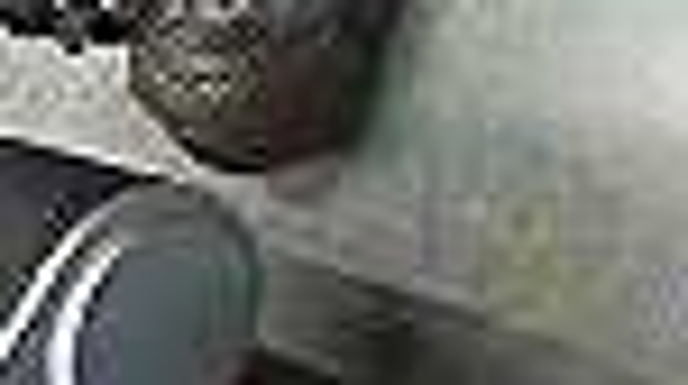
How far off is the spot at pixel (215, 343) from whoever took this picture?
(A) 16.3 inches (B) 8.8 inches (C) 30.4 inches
(A) 16.3 inches
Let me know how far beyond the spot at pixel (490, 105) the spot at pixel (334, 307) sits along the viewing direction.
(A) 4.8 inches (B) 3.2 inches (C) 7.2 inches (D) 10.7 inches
(A) 4.8 inches
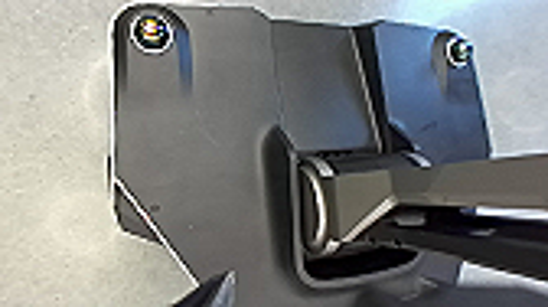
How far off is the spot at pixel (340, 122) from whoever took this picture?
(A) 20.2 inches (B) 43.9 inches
(A) 20.2 inches
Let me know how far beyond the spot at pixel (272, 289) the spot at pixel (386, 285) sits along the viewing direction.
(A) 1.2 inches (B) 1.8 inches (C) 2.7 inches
(C) 2.7 inches
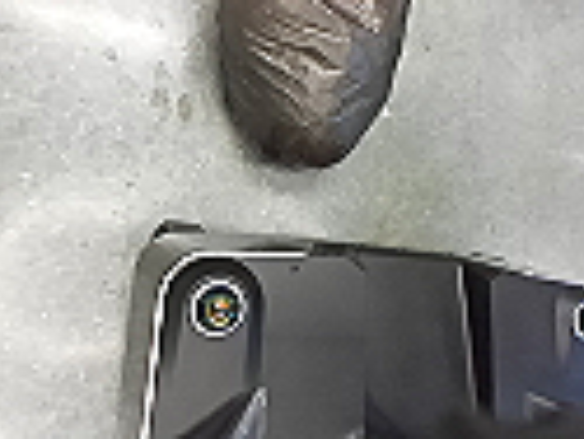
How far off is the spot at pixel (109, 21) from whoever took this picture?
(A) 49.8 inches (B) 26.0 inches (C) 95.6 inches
(B) 26.0 inches
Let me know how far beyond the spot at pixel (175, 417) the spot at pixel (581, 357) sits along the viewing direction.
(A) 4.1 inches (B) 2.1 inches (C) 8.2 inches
(C) 8.2 inches
